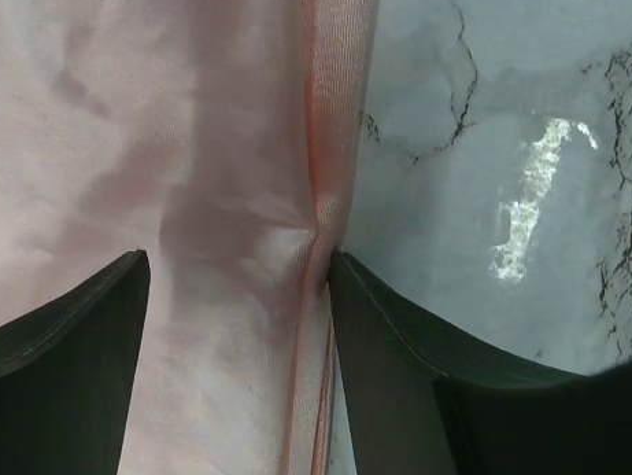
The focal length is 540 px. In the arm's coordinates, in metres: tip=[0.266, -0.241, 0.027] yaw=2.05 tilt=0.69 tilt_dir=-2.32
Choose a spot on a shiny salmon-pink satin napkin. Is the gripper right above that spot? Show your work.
Shiny salmon-pink satin napkin: at (81, 63)
Spot straight below the gripper: (245, 252)
Offset right in the picture ≈ -0.047 m
Offset up in the picture ≈ 0.055 m
Picture right, in the arm's axes = (cos(yaw), sin(yaw)) = (cos(2.05), sin(2.05)) = (-0.461, 0.887)
Picture up, in the arm's axes = (-sin(yaw), cos(yaw)) = (-0.887, -0.461)
Move = offset right × picture right + offset up × picture up = -0.047 × (-0.461, 0.887) + 0.055 × (-0.887, -0.461) = (-0.027, -0.067) m
Target = tip + move = (0.266, -0.241) + (-0.027, -0.067) = (0.239, -0.308) m
Distance to move = √((-0.027)² + (-0.067)²) = 0.072 m
Lined up (within 0.02 m)? 0.072 ≥ 0.02, so no
